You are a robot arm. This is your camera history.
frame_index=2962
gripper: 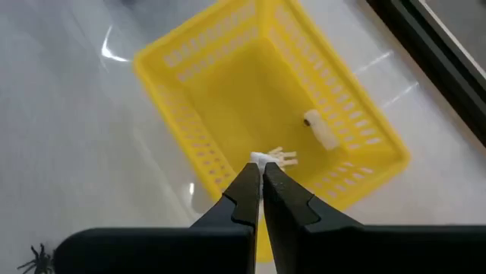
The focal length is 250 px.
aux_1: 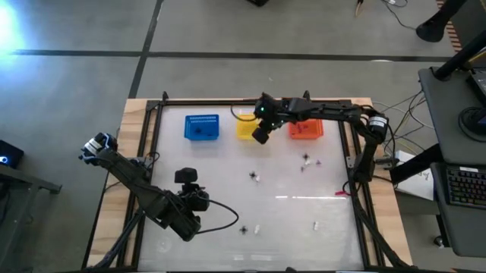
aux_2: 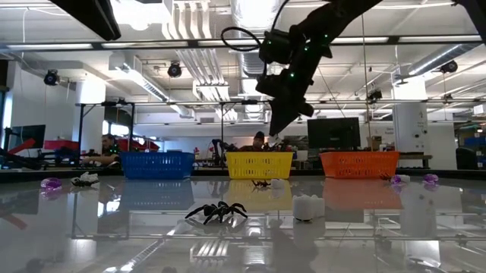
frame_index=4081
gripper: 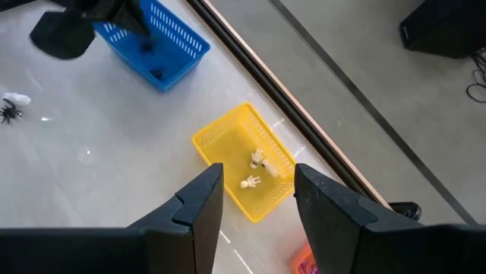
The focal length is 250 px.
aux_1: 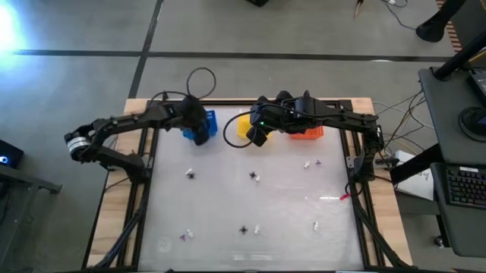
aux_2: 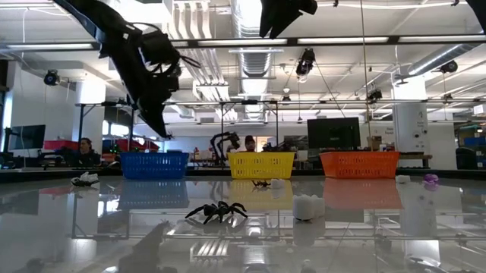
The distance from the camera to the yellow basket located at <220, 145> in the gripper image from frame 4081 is 415 mm.
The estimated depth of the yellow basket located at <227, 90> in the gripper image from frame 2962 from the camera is 210 mm.
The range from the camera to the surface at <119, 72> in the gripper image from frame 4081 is 418 mm.
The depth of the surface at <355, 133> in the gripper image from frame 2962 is 181 mm.
